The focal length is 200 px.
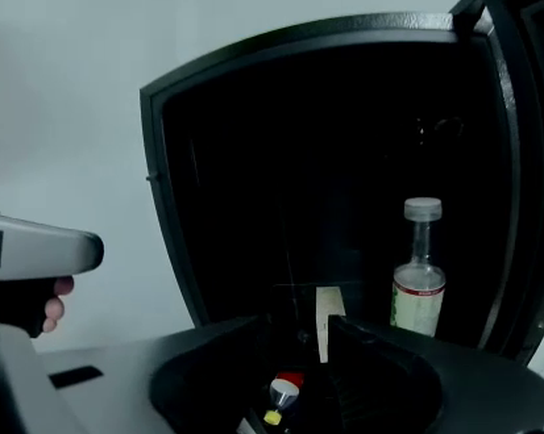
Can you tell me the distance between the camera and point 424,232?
172 mm

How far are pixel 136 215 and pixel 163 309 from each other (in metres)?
0.29

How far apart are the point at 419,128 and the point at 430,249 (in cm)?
13.4

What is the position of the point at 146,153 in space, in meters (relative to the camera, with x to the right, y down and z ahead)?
(-0.144, -0.073, 0.208)

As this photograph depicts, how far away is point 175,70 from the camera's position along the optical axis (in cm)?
17.7

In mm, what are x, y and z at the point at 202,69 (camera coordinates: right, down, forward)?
(-72, -145, 168)

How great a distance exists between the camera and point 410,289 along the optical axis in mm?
181

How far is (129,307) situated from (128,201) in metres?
0.28

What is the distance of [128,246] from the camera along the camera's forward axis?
48.3 centimetres

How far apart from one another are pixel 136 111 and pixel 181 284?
1.847ft

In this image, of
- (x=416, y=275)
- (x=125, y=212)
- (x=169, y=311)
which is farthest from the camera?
(x=169, y=311)

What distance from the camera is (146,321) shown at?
49.1 cm

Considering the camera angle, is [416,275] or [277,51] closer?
[277,51]

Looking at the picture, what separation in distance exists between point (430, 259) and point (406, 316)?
75 mm

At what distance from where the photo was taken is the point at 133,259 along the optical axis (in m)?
0.49

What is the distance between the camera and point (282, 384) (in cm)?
33.5

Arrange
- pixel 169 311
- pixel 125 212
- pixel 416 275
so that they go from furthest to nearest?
pixel 169 311 > pixel 125 212 > pixel 416 275

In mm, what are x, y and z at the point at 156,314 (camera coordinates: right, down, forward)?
(-351, 286, 523)

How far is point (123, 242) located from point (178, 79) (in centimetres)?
46.3

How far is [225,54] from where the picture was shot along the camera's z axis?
0.16 m

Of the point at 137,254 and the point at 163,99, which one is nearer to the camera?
the point at 163,99

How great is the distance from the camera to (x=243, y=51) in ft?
0.50
